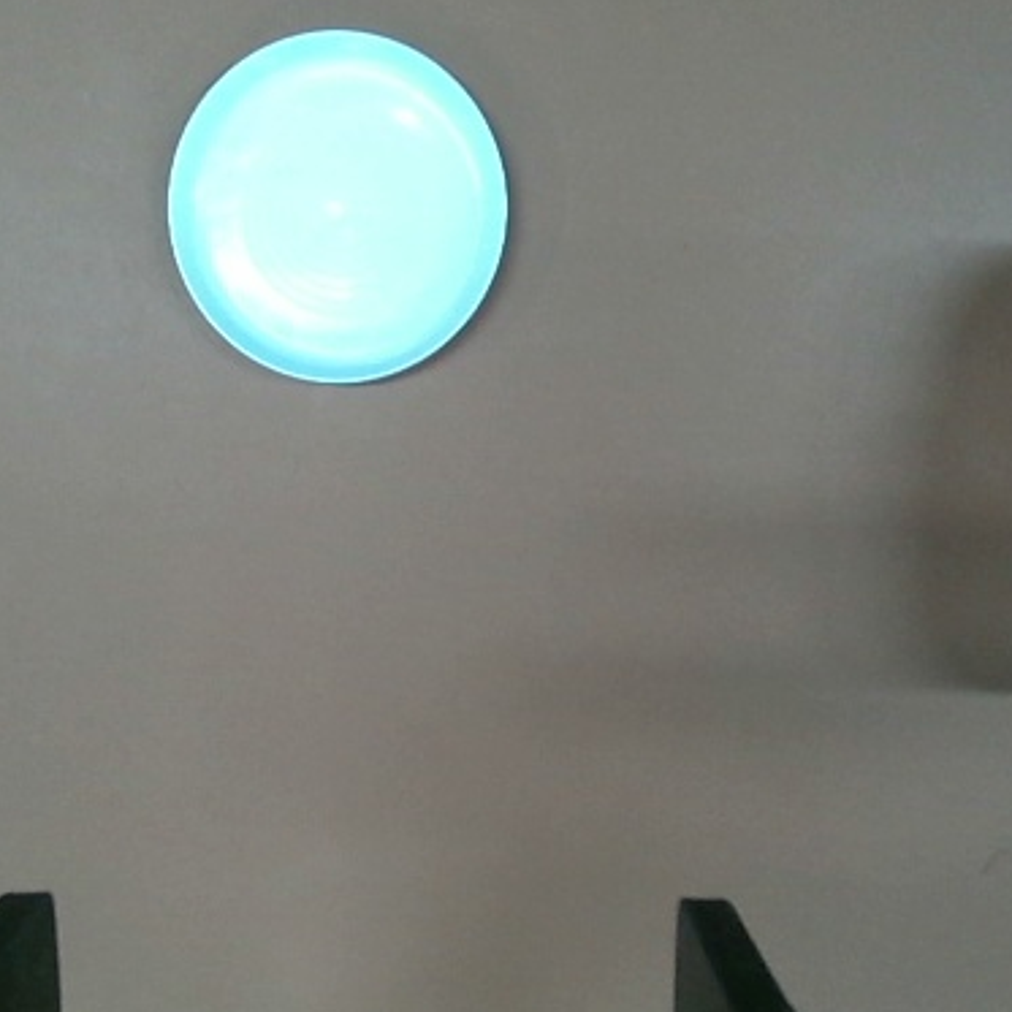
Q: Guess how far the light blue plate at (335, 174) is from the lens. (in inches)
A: 22.7
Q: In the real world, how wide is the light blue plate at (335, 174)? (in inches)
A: 7.2
